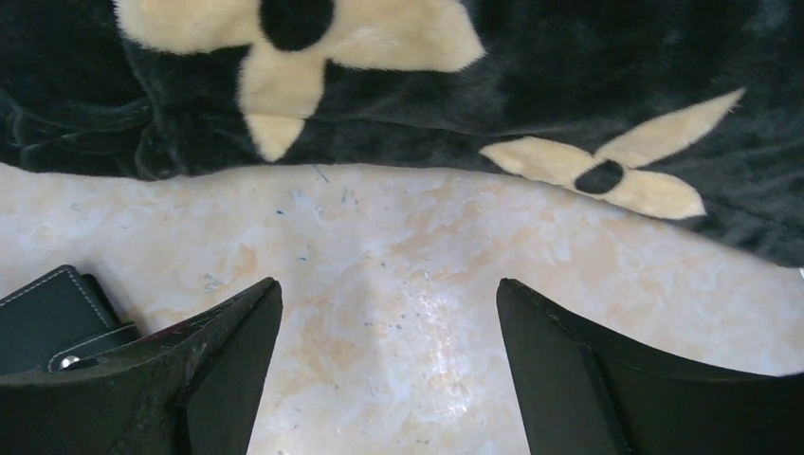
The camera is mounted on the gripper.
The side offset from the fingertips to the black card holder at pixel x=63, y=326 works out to 18.5cm to the left.
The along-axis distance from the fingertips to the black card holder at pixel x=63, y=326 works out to 2.4cm.
